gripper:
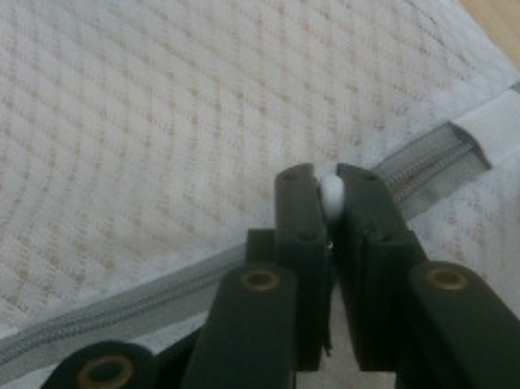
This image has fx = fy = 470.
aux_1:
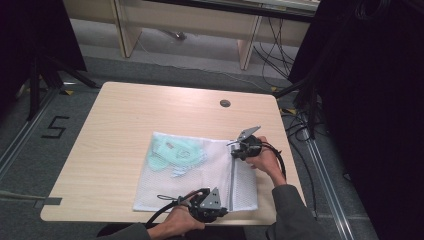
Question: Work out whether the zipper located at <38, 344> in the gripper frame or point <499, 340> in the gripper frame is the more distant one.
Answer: The zipper located at <38, 344> in the gripper frame.

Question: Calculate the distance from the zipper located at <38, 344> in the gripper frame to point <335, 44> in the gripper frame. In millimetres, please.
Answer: Around 110 mm.

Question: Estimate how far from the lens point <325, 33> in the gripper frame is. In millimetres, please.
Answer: Around 141 mm.

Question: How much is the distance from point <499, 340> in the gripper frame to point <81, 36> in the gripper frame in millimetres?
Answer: Around 132 mm.

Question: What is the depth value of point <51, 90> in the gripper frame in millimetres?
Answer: Around 135 mm.

